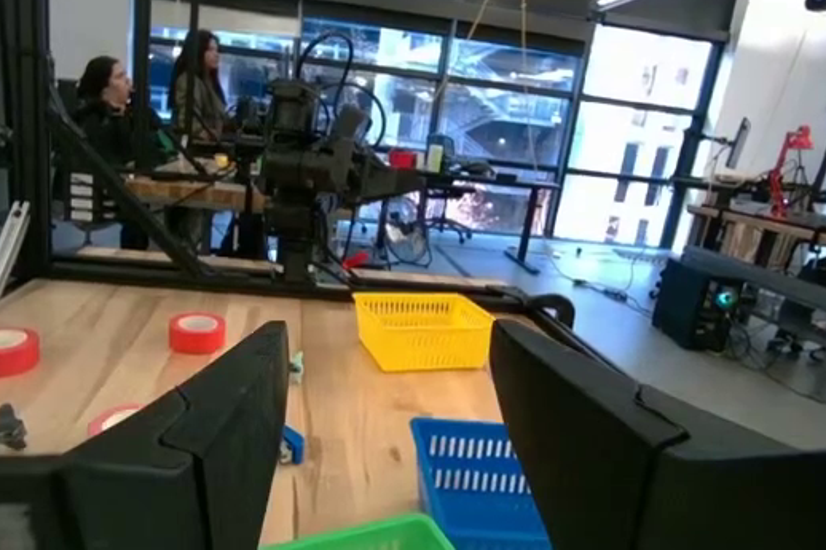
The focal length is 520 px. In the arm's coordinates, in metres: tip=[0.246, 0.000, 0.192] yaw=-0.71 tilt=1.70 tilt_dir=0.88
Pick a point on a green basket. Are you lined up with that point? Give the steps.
Green basket: at (410, 528)
Going straight down, the gripper lands: below the image
Offset right in the image ≈ 0.030 m
Offset up in the image ≈ 0.129 m
Image right, in the arm's axes = (cos(yaw), sin(yaw)) = (cos(-0.71), sin(-0.71)) = (0.758, -0.652)
Image up, in the arm's axes = (-sin(yaw), cos(yaw)) = (0.652, 0.758)
Move = offset right × image right + offset up × image up = 0.030 × (0.758, -0.652) + 0.129 × (0.652, 0.758) = (0.107, 0.078) m
Target = tip + move = (0.246, 0.000) + (0.107, 0.078) = (0.353, 0.078) m
Length of the move = √(0.107² + 0.078²) = 0.132 m
Lined up (within 0.02 m)? 0.132 ≥ 0.02, so no
